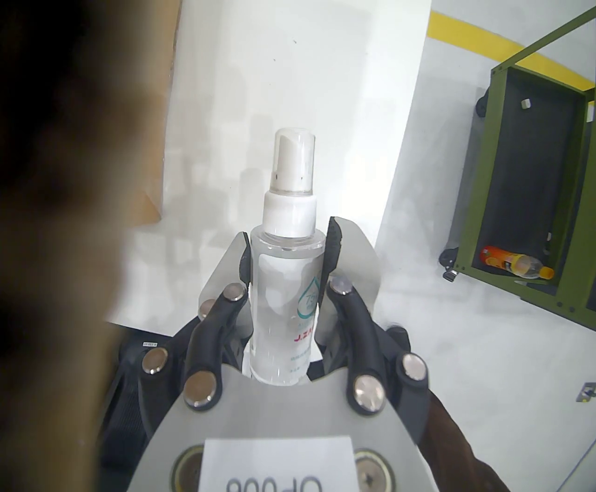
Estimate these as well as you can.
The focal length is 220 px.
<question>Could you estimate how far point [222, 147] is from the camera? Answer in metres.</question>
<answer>0.203 m.</answer>
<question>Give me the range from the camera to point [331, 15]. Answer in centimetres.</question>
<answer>18.2 cm.</answer>
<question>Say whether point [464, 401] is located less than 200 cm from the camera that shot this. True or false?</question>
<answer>True.</answer>
